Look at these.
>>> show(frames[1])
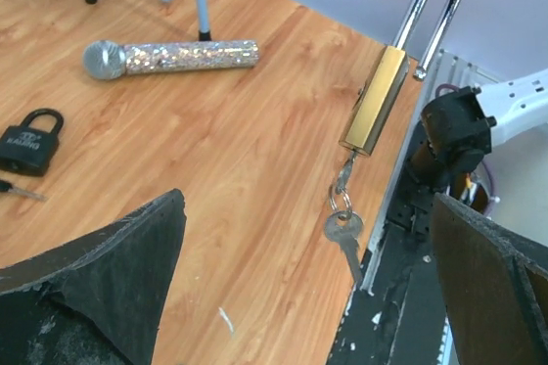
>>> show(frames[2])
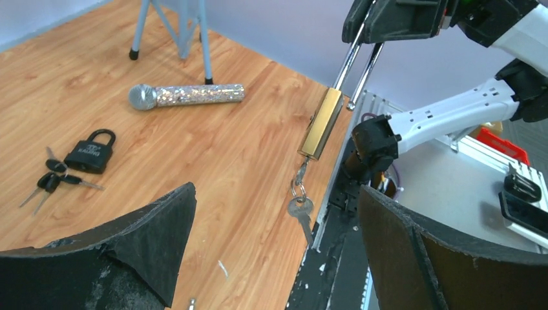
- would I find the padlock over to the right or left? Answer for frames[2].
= left
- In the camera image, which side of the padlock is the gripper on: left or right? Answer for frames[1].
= right
